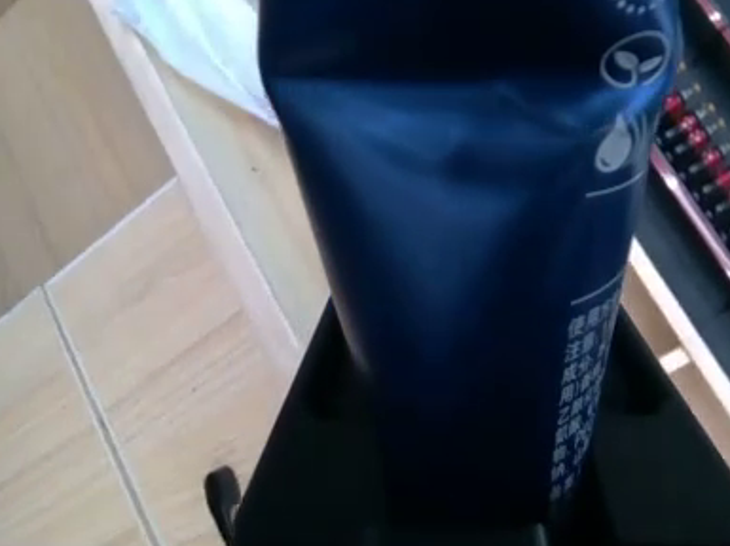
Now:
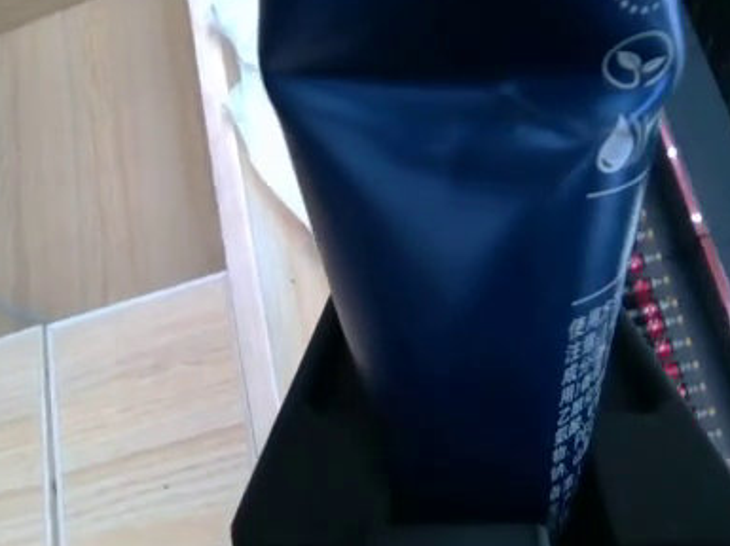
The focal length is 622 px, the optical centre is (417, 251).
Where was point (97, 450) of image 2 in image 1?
[125, 378]
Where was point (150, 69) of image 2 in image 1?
[102, 43]
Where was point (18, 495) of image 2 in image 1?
[77, 440]
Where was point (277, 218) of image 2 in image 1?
[218, 113]
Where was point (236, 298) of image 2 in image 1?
[193, 197]
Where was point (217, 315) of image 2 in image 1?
[182, 222]
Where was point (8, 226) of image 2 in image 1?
[36, 238]
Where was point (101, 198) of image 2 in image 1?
[105, 183]
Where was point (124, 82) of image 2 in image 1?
[83, 65]
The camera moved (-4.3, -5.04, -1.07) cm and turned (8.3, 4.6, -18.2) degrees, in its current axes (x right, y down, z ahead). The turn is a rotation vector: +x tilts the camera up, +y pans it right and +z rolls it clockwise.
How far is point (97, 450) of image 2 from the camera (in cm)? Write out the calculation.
Match in image 1: (125, 378)
Lens distortion: small
Without the rotation = (125, 378) rotated by (-8.3, -4.6, 18.2) degrees = (10, 366)
Parallax in x = 10 - 97 = -87 px
Pixels from centre = 10 - 417 = -407 px
Depth = (focal length * move right - pixels from centre * move ahead) / parallax = (622 * (-4.3) - (-407) * (-1.07)) / (-87) = (-2674.6 - 435.49) / (-87) = -3110.09 / (-87) = 35.7 cm
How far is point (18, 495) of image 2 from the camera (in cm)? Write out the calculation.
Match in image 1: (77, 440)
Lens distortion: small
Without the rotation = (77, 440) rotated by (-8.3, -4.6, 18.2) degrees = (-70, 416)
Parallax in x = -70 - 18 = -88 px
Pixels from centre = -70 - 417 = -487 px
Depth = (focal length * move right - pixels from centre * move ahead) / parallax = (622 * (-4.3) - (-487) * (-1.07)) / (-88) = (-2674.6 - 521.09) / (-88) = -3195.69 / (-88) = 36.3 cm
